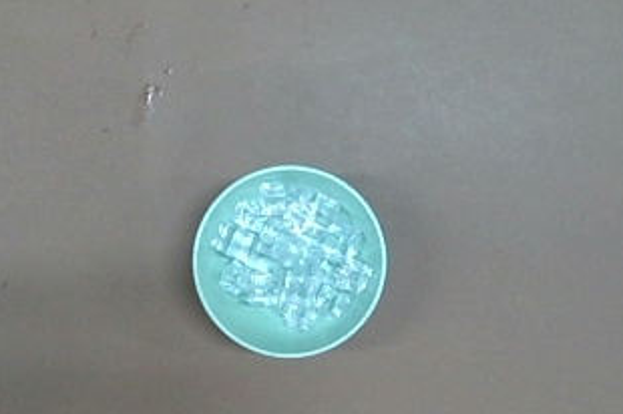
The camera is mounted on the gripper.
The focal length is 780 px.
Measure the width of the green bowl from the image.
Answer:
Roughly 13.8 centimeters
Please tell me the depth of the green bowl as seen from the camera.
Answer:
Roughly 57.0 centimeters
